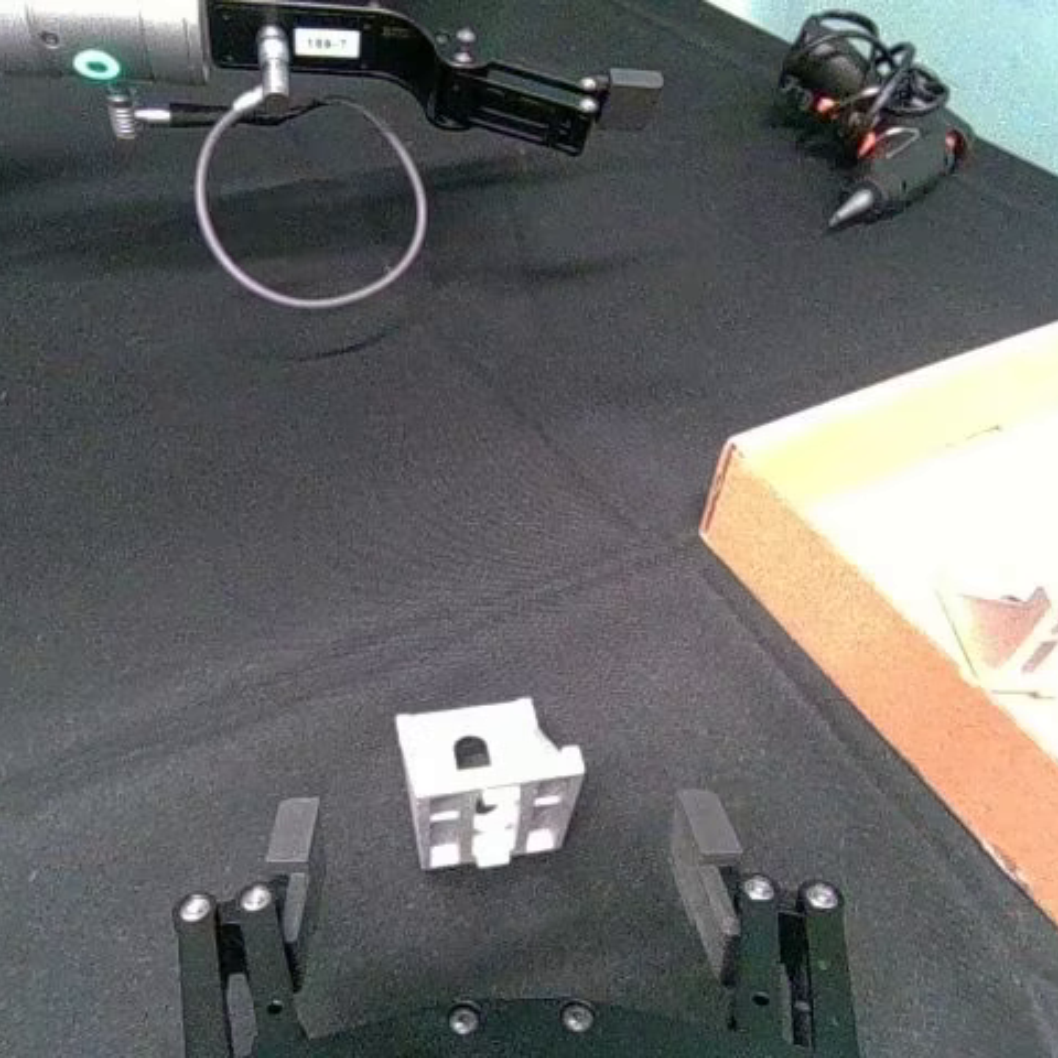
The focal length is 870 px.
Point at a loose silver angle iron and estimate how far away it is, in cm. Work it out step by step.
Pixel: (490, 790)
Edges: (409, 796), (584, 773)
Size in pixels = √((584 − 409)² + (796 − 773)²) = 177 px
Real size ≈ 3.5 cm
Depth = focal length × real size / size in pixels = 870 × 3.5 / 177 = 17.2 cm
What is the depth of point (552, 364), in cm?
33.2
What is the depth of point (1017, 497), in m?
0.287
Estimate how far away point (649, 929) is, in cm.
19.3
